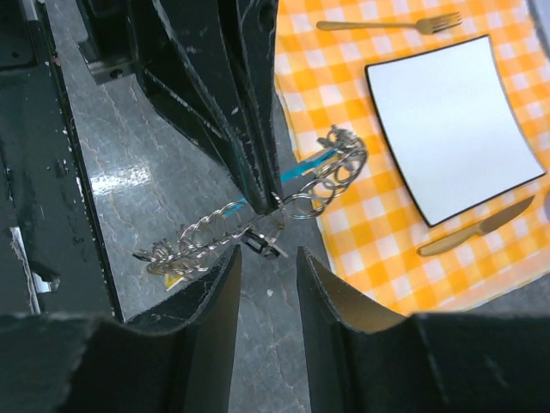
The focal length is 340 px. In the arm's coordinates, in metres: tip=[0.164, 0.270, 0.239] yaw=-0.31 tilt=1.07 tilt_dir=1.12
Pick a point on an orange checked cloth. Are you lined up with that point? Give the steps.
Orange checked cloth: at (373, 227)
Going straight down, the gripper lands at: (220, 263)
Gap right in the image ≈ 0.182 m
Gap up in the image ≈ 0.042 m
Image right, in the arm's axes = (cos(yaw), sin(yaw)) = (cos(-0.31), sin(-0.31)) = (0.952, -0.305)
Image up, in the arm's axes = (-sin(yaw), cos(yaw)) = (0.305, 0.952)
Move = gap right × image right + gap up × image up = 0.182 × (0.952, -0.305) + 0.042 × (0.305, 0.952) = (0.186, -0.016) m
Target = tip + move = (0.164, 0.270) + (0.186, -0.016) = (0.350, 0.254) m
Length of the move = √(0.186² + (-0.016)²) = 0.187 m
Lined up (within 0.02 m)? 0.187 ≥ 0.02, so no
